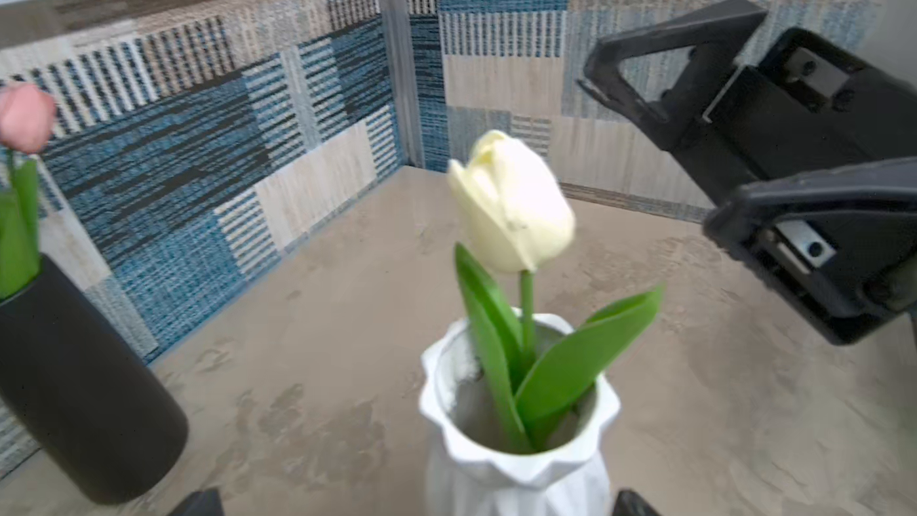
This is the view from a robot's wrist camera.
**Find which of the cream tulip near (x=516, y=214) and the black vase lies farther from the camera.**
The black vase

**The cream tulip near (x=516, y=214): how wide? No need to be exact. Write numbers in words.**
Three centimetres

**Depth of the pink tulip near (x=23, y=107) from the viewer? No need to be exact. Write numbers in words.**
Thirty centimetres

